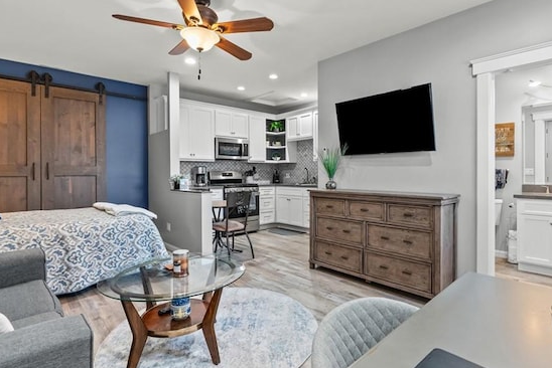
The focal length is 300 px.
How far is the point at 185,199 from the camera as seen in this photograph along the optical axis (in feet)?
14.3

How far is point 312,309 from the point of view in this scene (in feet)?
8.75

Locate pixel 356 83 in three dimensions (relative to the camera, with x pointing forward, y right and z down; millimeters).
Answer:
(3653, 1002, -1252)

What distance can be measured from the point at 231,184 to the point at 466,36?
442cm

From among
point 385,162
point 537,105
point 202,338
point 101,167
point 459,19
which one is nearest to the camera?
point 202,338

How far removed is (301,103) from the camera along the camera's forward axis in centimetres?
660

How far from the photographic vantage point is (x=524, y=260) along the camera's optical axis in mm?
3541

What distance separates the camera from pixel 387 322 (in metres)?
1.07

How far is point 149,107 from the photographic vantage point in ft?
17.3

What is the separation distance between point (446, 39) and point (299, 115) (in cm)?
358

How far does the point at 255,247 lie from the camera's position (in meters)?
4.79

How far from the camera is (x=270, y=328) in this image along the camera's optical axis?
2.33 meters

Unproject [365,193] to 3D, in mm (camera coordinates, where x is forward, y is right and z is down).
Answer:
(3144, 950, 99)

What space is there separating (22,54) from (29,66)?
1.42 feet

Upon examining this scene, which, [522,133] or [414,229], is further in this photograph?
[522,133]

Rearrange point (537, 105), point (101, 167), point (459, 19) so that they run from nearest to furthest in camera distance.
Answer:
1. point (459, 19)
2. point (537, 105)
3. point (101, 167)

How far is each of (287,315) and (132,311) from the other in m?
1.24

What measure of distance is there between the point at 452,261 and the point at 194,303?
2375 millimetres

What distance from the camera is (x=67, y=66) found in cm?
437

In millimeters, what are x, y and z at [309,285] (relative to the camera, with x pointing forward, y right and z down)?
(3226, 366, 1079)

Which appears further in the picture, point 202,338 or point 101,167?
point 101,167

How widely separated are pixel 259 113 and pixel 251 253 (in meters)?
3.25

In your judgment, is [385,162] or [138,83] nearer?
[385,162]
